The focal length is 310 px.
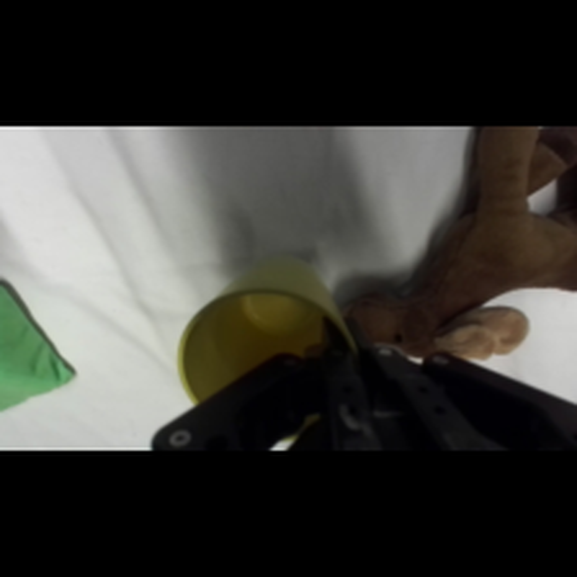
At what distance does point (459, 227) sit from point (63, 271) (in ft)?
0.94

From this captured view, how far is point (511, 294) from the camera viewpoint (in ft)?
0.83

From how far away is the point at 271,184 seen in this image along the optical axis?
0.715 ft

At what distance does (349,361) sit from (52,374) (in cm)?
25.3

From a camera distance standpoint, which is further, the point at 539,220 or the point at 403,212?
the point at 403,212

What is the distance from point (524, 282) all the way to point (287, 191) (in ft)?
0.54

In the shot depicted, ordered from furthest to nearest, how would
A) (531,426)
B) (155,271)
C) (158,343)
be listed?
(158,343) > (155,271) > (531,426)

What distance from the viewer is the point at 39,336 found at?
9.65 inches

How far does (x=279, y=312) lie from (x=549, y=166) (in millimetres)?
197

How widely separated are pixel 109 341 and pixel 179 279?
0.269 ft

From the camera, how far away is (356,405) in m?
0.08

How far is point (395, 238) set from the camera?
0.768ft

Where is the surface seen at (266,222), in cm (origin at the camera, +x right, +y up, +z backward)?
(-1.7, 5.1, -22.7)

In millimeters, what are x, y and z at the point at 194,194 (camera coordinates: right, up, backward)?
(-67, 69, -219)

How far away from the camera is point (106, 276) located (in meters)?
0.24

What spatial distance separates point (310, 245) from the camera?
234 mm

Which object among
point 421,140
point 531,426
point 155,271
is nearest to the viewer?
point 531,426

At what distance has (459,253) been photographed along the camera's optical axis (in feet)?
0.66

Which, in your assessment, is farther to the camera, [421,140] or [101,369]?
[101,369]

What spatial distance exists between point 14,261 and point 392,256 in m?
0.28

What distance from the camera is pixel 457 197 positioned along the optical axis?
8.86 inches

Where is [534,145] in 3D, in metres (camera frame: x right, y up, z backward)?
(0.149, 0.090, -0.189)
